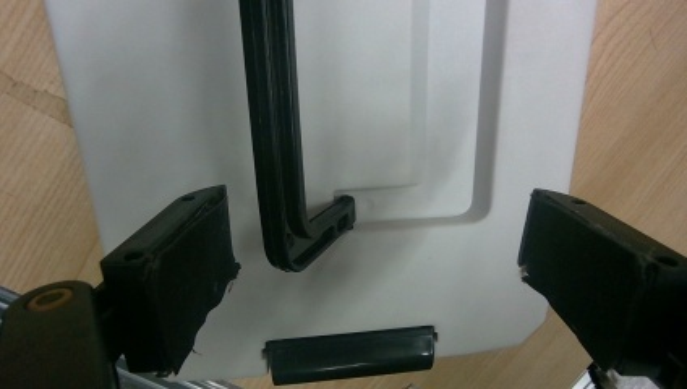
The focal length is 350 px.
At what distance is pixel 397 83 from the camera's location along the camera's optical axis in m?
0.125

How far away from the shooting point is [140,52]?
11.3 centimetres

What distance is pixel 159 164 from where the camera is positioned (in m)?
0.123

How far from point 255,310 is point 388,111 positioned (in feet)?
0.308

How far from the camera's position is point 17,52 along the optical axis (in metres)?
0.130

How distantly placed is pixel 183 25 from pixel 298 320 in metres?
0.116

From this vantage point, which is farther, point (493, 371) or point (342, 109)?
point (493, 371)

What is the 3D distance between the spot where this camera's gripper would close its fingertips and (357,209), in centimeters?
2.3

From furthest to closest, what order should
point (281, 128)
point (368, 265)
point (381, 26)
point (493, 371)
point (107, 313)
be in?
point (493, 371)
point (368, 265)
point (381, 26)
point (281, 128)
point (107, 313)

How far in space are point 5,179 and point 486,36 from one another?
195mm

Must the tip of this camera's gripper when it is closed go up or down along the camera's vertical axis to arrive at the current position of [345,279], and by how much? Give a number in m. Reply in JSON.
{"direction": "down", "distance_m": 0.027}

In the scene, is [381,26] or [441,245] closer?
[381,26]

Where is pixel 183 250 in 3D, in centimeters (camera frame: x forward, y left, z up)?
(7.3, 3.3, -1.1)

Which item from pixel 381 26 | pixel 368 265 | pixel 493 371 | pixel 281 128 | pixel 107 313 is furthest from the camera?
pixel 493 371

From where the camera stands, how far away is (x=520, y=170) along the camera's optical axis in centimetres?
13.5

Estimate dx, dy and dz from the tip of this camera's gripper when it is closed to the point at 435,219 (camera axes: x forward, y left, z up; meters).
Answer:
(0.027, -0.027, -0.002)

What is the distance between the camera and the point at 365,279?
14.3 centimetres

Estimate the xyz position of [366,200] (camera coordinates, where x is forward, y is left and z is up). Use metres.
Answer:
(0.135, -0.009, -0.002)

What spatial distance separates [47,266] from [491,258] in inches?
7.59

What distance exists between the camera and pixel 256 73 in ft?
0.256

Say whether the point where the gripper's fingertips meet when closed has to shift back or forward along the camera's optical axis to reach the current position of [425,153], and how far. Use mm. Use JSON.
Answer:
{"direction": "forward", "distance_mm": 19}

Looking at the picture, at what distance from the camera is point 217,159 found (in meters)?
0.124

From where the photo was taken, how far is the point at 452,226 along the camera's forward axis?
0.140m

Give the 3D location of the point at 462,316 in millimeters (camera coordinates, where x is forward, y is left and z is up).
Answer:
(150, -51, -52)

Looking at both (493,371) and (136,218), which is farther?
(493,371)

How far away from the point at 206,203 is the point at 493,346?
13.8 cm

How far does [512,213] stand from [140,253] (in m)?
0.129
